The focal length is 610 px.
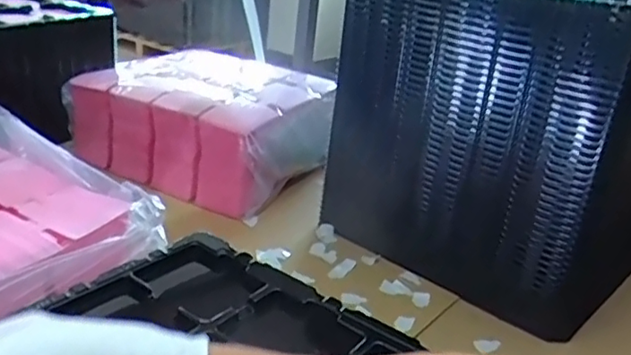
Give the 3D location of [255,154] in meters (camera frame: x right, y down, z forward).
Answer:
(-0.077, -0.030, 0.790)

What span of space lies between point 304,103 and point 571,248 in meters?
0.455

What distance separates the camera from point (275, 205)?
0.865 m

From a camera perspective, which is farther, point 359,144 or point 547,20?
point 359,144

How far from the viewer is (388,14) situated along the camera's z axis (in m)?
0.671

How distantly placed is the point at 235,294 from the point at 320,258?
0.181 metres

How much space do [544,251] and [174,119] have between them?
494mm

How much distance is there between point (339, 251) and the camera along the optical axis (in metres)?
0.756

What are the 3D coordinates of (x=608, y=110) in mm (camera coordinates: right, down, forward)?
(260, -59, 542)

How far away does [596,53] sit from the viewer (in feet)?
1.743

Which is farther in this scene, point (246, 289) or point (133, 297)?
point (246, 289)

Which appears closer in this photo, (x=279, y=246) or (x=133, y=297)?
(x=133, y=297)

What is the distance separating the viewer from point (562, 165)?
585 millimetres

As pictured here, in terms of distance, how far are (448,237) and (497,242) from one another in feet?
0.182

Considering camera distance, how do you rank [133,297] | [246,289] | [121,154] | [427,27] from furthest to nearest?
[121,154] → [427,27] → [246,289] → [133,297]

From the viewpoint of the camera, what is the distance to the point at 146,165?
0.876 meters

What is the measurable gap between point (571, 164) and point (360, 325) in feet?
0.843

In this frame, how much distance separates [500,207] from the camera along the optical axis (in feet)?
2.086

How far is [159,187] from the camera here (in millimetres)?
872

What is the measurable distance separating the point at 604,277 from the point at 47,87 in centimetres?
81.3

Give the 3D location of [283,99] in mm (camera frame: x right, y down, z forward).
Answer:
(-51, -125, 982)

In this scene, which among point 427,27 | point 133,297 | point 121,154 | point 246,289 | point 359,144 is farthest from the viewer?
point 121,154

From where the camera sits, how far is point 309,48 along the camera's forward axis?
1.163 meters
